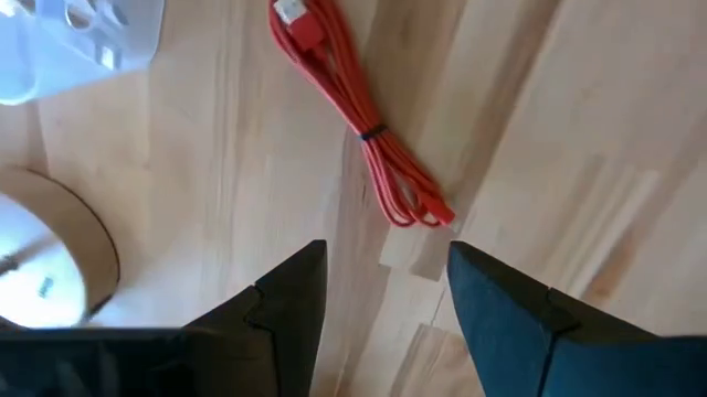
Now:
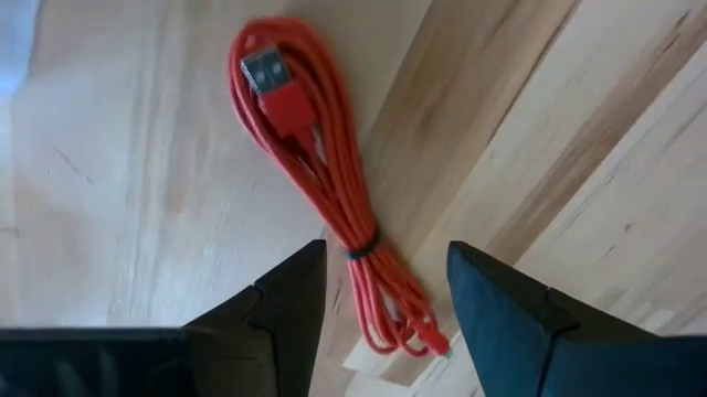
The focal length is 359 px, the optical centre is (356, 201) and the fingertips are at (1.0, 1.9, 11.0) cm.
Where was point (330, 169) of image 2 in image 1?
[340, 72]
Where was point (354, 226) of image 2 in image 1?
[362, 116]
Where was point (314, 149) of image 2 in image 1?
[328, 60]
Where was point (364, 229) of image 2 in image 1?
[370, 118]
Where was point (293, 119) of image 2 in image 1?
[310, 37]
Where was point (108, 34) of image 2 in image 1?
[201, 19]
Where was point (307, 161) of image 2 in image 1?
[324, 69]
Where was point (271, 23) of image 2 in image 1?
out of view
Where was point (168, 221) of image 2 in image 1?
[240, 141]
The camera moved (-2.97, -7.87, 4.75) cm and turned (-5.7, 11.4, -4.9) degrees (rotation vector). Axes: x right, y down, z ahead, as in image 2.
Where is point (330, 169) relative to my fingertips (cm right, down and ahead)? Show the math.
Match in image 1: (340, 72)
Lens distortion: small
With the camera's turn undone = (340, 72) rotated by (5.7, -11.4, 4.9) degrees = (278, 22)
Shift in y = 22 - 169 = -147 px
Pixels from centre = 22 - 201 = -179 px
Depth = (focal length × move down - pixels from centre × move ahead) / shift = (359 × (-7.87) - (-179) × 4.75) / (-147) = (-2825.33 - (-850.25)) / (-147) = -1975.08 / (-147) = 13.4 cm
Right of the camera = (x - centre x) × depth / focal length = (330 - 356) × 13.4 / 359 = -1.0 cm
Down from the camera = (y - centre y) × depth / focal length = (169 - 201) × 13.4 / 359 = -1.2 cm
Offset = (right, down, depth) - fingertips = (-1.0, -1.2, 13.4) - (1.0, 1.9, 11.0) = (-2.0, -3.1, 2.4) cm
Would the fingertips close on that exact spot? no
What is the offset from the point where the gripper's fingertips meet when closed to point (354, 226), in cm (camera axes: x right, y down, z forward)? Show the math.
Match in image 1: (362, 116)
Lens distortion: small
With the camera's turn undone = (362, 116) rotated by (5.7, -11.4, 4.9) degrees = (298, 73)
Shift in y = 73 - 226 = -153 px
Pixels from centre = 73 - 201 = -128 px
Depth = (focal length × move down - pixels from centre × move ahead) / shift = (359 × (-7.87) - (-128) × 4.75) / (-153) = (-2825.33 - (-608)) / (-153) = -2217.33 / (-153) = 14.5 cm
Right of the camera = (x - centre x) × depth / focal length = (354 - 356) × 14.5 / 359 = -0.1 cm
Down from the camera = (y - centre y) × depth / focal length = (226 - 201) × 14.5 / 359 = 1.0 cm
Offset = (right, down, depth) - fingertips = (-0.1, 1.0, 14.5) - (1.0, 1.9, 11.0) = (-1.1, -0.9, 3.5) cm
Would the fingertips close on that exact spot? no
